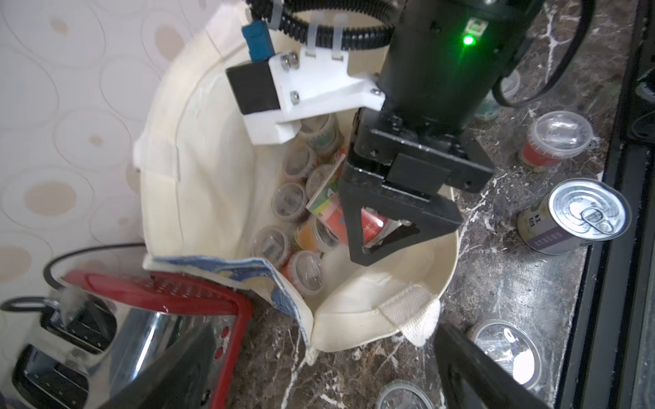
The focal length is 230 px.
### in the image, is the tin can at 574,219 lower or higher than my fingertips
The tin can at 574,219 is higher in the image.

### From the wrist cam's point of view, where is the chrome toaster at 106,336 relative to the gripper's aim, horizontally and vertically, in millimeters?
Approximately 258 mm to the left and 164 mm down.

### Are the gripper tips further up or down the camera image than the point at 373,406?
In the camera image, the gripper tips appear further up.

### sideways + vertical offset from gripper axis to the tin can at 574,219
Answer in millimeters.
Aligning the claw with the tin can at 574,219 in gripper coordinates takes 300 mm to the right and 52 mm down.

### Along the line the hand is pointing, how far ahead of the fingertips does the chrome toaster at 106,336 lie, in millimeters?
112 mm ahead.

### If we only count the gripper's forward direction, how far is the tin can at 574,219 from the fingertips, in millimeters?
Around 175 mm to go.

